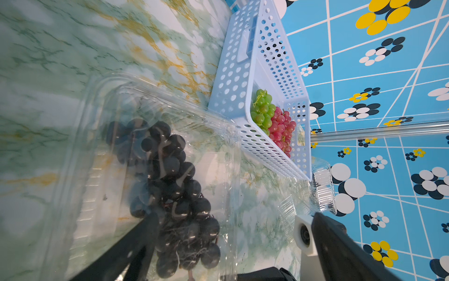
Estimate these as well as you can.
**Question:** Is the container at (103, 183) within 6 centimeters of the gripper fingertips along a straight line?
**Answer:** No

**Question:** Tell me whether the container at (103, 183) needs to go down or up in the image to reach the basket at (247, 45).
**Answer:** up

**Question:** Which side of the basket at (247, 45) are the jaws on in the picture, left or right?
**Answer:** left

